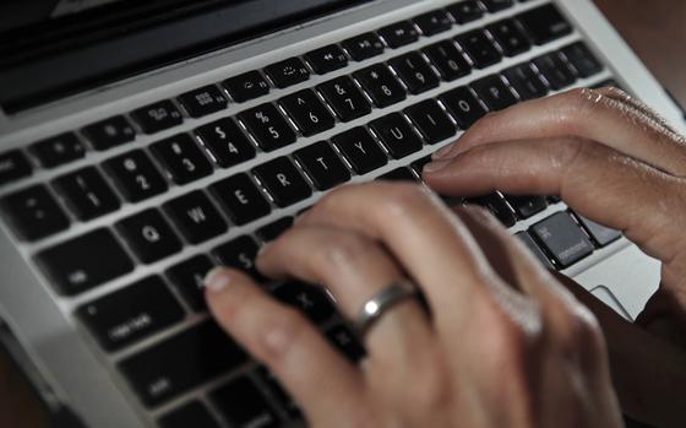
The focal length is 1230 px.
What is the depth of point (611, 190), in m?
0.45
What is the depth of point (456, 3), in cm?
51.0
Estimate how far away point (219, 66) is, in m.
0.45
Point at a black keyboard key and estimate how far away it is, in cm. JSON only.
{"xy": [181, 363], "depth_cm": 38.4}
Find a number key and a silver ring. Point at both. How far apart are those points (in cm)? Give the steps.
Number key: at (135, 175), depth ≈ 40.8 cm
Silver ring: at (384, 303), depth ≈ 36.2 cm
Gap across the image ≈ 9.0 cm
Depth gap = 40.8 − 36.2 = 4.6 cm
Total distance = √(gap across the image² + depth gap²) = √(9.0² + 4.6²) = 10.1 cm
